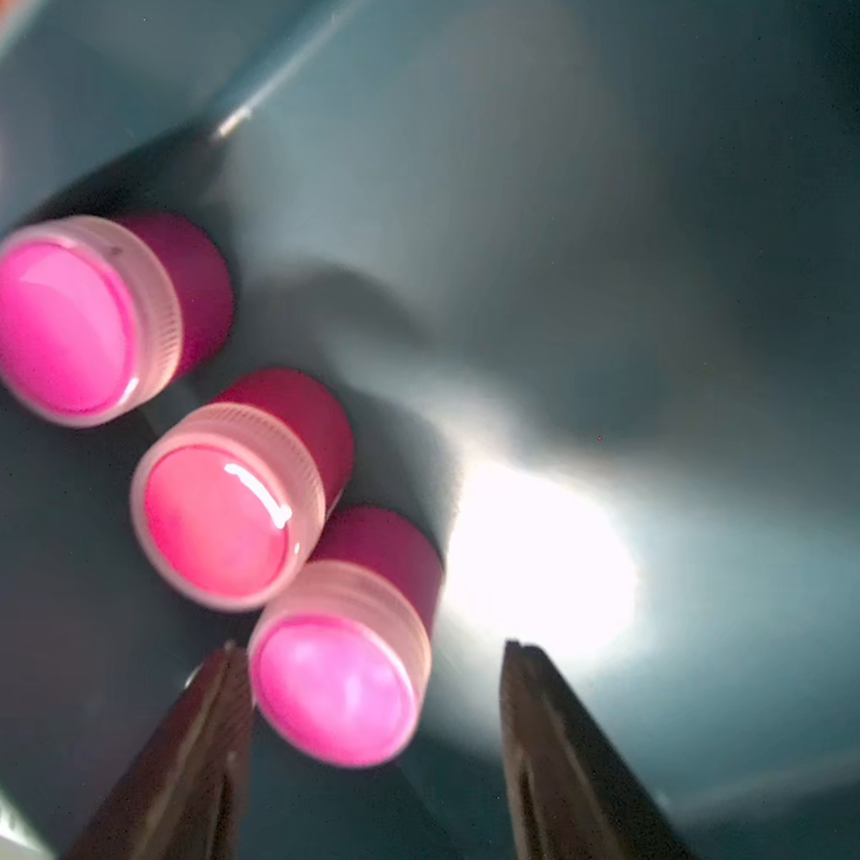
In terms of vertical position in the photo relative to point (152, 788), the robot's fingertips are further up.
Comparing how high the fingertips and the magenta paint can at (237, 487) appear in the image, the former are lower.
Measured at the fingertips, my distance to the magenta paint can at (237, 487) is 42 millimeters.
